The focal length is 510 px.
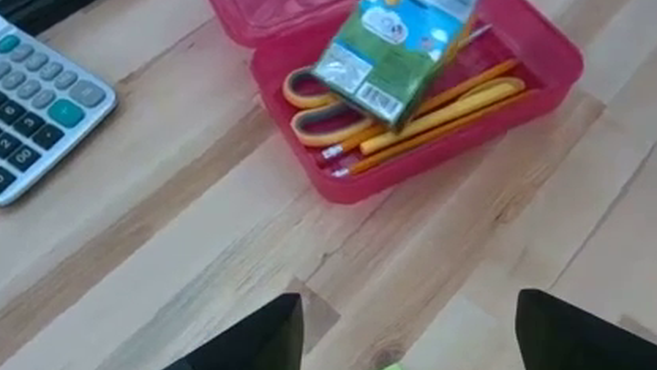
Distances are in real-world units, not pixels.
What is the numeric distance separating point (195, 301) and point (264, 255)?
0.05 meters

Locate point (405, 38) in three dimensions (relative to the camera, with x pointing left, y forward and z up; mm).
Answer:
(-50, 339, 95)

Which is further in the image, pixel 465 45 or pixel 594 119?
pixel 465 45

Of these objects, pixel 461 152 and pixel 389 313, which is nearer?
pixel 389 313

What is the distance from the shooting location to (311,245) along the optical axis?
342 mm

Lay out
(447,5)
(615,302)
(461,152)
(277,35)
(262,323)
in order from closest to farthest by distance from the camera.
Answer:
(262,323)
(615,302)
(447,5)
(461,152)
(277,35)

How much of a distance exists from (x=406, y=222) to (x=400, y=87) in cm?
8.9

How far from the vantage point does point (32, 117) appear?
0.39 metres

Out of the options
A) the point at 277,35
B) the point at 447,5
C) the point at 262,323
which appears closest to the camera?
the point at 262,323

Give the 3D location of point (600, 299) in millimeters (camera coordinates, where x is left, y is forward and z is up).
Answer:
(-173, 309, -73)

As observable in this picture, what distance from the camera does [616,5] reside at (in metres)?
0.46

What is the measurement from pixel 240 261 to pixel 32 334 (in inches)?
5.24

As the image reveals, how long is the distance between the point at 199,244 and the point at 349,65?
155 mm

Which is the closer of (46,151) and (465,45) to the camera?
(46,151)

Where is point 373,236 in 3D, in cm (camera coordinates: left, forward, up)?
(-3.1, 34.3, -3.5)

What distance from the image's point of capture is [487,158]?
37.3 cm

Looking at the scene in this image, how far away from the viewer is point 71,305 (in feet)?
1.07

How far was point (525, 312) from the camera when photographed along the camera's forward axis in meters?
0.10

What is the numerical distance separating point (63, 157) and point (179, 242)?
0.395ft

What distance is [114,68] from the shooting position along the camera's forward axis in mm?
440

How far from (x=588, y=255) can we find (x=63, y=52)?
44.3 centimetres

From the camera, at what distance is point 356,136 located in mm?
378

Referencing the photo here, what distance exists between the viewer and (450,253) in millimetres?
333
